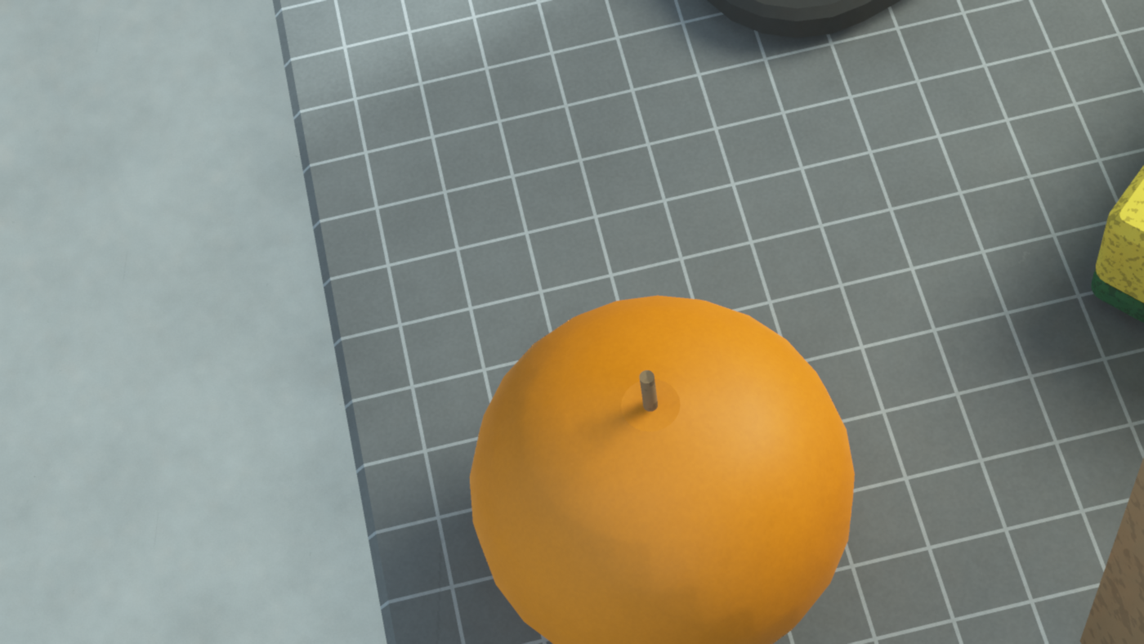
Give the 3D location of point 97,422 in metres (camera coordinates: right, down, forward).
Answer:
(-0.308, 0.066, 1.296)

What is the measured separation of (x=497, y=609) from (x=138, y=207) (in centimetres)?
103.5

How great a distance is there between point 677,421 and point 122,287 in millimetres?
1061

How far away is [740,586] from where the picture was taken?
337mm

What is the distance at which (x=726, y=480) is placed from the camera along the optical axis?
33.4cm

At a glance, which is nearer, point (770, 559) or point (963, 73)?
point (770, 559)

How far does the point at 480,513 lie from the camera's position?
0.355 m

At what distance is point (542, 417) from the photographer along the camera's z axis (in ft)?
1.129

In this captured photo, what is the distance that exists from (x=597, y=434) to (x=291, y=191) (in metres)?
1.059

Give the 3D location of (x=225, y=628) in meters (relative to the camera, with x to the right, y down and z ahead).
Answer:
(-0.212, 0.187, 1.216)

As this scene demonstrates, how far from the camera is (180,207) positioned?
1.374 m

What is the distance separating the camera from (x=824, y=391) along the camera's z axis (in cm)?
35.8

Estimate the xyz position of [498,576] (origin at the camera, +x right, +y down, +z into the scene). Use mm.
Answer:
(-13, 45, 356)

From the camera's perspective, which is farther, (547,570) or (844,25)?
(844,25)

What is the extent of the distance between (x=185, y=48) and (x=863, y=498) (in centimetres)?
112.5

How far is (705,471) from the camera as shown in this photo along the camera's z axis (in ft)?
1.095

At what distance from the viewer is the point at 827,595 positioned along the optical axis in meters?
0.387

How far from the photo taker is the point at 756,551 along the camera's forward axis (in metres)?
0.336

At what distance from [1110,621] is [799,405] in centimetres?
6.8

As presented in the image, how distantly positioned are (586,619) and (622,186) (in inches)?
4.97
